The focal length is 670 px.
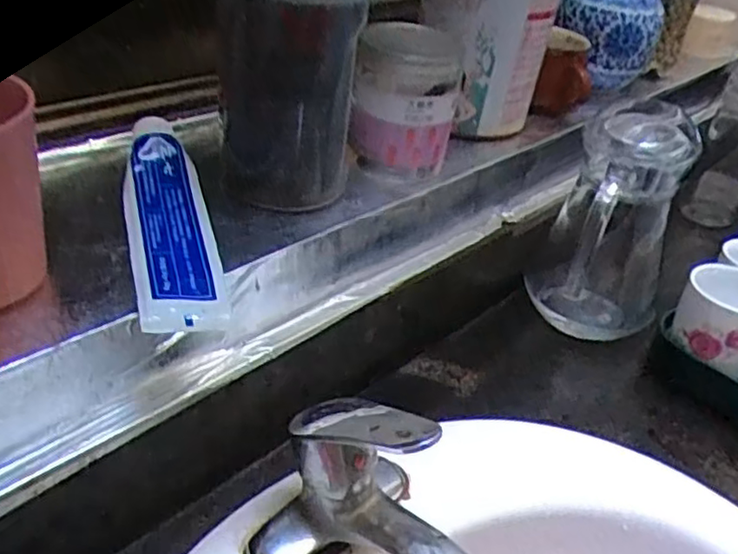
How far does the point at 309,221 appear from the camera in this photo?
0.479m

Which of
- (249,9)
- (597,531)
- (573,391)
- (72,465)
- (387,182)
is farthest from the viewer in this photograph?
(573,391)

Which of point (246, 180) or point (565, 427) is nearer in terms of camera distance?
point (246, 180)

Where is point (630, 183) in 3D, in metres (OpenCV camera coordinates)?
(0.221, -0.079, 0.563)

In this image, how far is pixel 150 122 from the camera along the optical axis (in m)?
0.511

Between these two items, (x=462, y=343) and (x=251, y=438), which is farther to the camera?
(x=462, y=343)

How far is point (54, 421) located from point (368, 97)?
0.304 metres

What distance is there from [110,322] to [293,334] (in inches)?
5.64

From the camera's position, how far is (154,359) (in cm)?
41.2

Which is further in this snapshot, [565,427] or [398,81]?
[565,427]

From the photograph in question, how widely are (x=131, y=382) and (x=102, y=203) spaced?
13.3 cm

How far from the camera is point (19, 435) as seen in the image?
36.5 cm

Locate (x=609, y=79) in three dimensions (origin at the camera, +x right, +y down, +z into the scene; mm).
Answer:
(270, -222, 749)

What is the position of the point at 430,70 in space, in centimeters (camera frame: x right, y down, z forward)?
(4.5, -15.3, 49.4)

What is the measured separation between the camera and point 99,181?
18.87 inches

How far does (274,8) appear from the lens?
0.417 m

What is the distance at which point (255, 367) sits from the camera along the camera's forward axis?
17.84 inches

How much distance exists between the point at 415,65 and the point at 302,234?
15.1cm

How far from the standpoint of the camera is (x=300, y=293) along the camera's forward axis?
0.490 metres

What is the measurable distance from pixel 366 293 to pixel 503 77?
9.45 inches

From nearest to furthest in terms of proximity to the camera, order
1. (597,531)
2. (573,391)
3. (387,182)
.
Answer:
(597,531) < (387,182) < (573,391)

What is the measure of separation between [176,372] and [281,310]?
0.284 feet

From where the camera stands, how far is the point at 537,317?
66.9 cm
